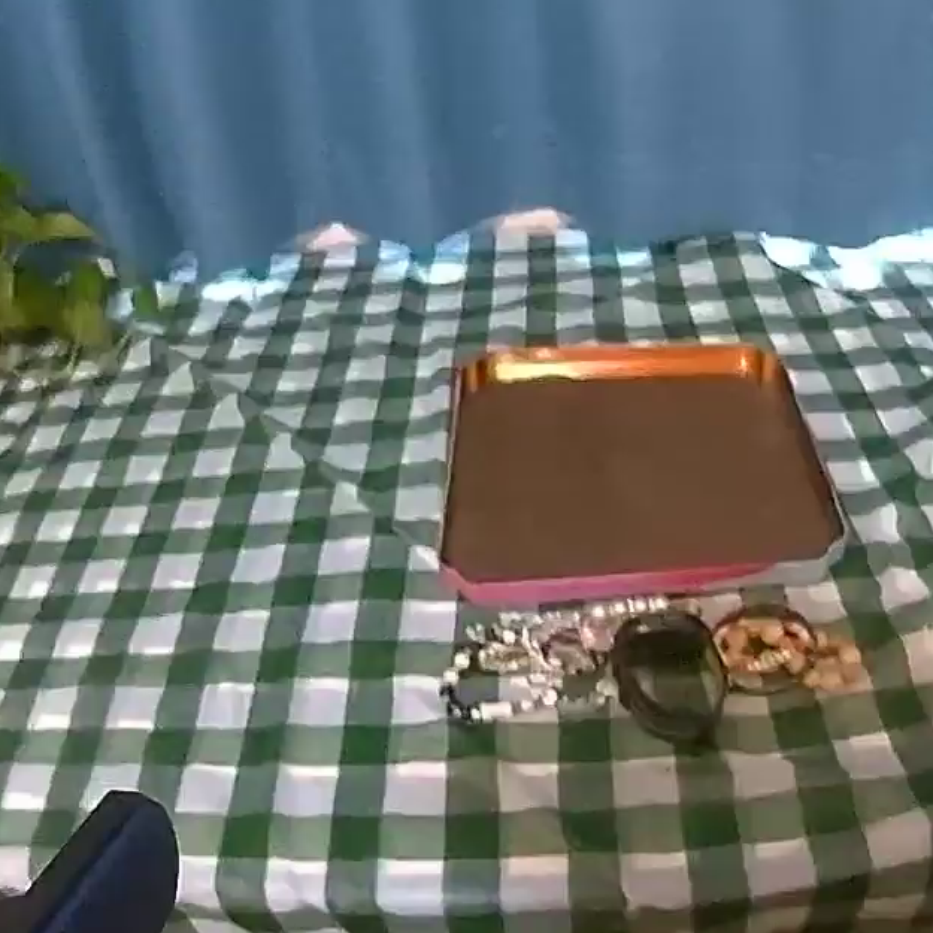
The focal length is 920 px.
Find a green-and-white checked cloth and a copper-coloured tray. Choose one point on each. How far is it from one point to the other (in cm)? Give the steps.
Green-and-white checked cloth: pixel (154, 565), depth ≈ 58.1 cm
Copper-coloured tray: pixel (602, 470), depth ≈ 63.2 cm
Offset across the image ≈ 31.1 cm
Depth offset = 63.2 − 58.1 = 5.1 cm
Distance = √(offset across the image² + depth offset²) = √(31.1² + 5.1²) = 31.5 cm
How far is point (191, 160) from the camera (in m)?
0.76
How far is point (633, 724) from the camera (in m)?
0.47
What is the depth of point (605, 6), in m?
0.69
